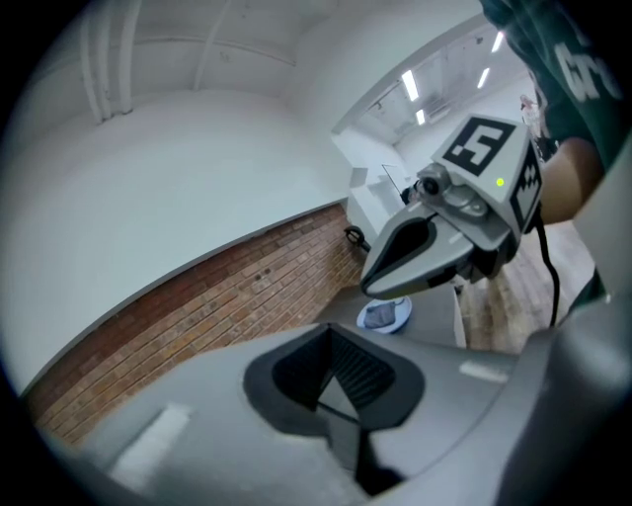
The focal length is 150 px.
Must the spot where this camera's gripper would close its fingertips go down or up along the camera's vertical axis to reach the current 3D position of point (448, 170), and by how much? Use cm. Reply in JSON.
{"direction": "up", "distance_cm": 12.0}

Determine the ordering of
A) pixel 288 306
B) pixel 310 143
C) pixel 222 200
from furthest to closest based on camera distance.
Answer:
pixel 310 143 → pixel 288 306 → pixel 222 200

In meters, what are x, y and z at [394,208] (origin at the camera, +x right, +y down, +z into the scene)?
(1.237, -0.726, 2.343)

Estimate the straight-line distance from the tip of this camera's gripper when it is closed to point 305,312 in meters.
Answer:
0.928

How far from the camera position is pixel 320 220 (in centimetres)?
131.5

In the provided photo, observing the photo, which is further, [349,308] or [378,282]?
[349,308]

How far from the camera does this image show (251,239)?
895mm

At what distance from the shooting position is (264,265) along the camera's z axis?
897mm

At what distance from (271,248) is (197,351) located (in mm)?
727

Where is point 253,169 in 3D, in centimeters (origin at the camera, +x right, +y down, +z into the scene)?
(-46.6, -55.4, 89.3)

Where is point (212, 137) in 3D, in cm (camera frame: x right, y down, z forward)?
(-76.4, -79.3, 75.9)

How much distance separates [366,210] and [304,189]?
70.6 centimetres

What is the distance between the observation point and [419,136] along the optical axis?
367.5cm

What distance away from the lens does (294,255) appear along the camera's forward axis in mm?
1053

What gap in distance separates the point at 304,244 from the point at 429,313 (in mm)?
901

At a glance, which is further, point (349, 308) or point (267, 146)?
point (267, 146)

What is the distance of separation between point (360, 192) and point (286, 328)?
1475 mm

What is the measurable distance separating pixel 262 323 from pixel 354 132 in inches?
133.42

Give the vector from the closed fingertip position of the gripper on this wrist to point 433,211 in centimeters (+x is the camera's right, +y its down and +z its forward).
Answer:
(10.1, -9.1, 1.4)

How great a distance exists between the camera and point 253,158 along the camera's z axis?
3.008ft

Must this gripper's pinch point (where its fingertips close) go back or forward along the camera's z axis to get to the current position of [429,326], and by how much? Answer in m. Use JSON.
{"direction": "forward", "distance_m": 0.303}

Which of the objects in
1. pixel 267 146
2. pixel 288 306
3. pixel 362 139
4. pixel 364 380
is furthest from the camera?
pixel 362 139

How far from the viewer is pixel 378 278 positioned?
135mm

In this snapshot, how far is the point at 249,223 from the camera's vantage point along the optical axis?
0.782 m

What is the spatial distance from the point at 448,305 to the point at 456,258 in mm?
532

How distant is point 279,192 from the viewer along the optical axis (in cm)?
97.2

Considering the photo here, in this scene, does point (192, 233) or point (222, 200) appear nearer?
point (192, 233)
